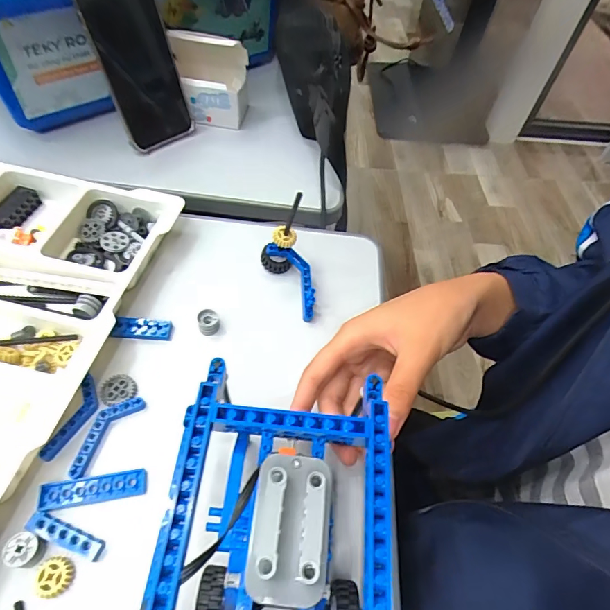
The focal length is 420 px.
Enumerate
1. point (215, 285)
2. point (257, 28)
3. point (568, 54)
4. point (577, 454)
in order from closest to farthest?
point (577, 454) → point (215, 285) → point (257, 28) → point (568, 54)

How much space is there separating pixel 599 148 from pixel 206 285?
177.1cm

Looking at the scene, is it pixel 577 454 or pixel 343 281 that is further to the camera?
pixel 343 281

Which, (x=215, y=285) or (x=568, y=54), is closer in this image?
(x=215, y=285)

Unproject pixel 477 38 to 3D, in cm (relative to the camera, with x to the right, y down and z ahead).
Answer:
(60.0, -92.5, 145.3)

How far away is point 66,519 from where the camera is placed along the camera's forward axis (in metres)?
0.261

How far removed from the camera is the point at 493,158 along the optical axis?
5.143 feet

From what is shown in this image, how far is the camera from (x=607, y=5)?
4.326 ft

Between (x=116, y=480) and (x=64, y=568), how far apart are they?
5.2 centimetres

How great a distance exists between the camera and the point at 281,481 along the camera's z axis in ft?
0.563

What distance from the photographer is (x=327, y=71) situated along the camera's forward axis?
1.488 ft

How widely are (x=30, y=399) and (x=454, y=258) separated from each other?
1171 millimetres

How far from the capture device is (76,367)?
0.998 feet

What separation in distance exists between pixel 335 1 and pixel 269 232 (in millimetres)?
353

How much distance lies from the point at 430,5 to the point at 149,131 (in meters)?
1.222

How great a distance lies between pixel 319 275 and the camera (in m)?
0.396

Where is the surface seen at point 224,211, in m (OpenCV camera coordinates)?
(-0.085, -0.099, 0.443)

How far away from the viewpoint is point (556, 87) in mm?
1577

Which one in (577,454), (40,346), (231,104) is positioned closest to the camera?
(577,454)

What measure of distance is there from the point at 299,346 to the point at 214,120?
31.8cm

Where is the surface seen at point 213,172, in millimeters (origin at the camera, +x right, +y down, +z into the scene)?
(-109, -158, 497)

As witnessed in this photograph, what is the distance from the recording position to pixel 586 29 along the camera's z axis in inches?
56.12

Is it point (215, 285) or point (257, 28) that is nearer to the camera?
point (215, 285)
